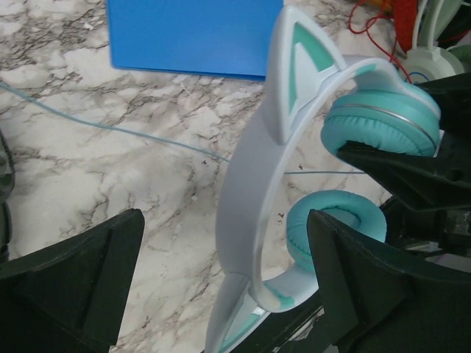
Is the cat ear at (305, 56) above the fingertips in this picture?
yes
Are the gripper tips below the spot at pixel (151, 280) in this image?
no
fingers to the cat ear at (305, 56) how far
84 mm
